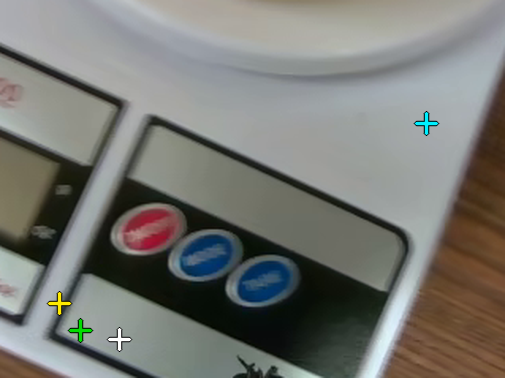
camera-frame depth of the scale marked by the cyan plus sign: 4.9 inches
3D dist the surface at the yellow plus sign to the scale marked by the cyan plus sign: 3.8 inches
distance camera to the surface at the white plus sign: 4.5 inches
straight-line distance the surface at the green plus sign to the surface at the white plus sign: 0.4 inches
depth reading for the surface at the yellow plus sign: 4.6 inches
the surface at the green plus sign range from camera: 4.5 inches
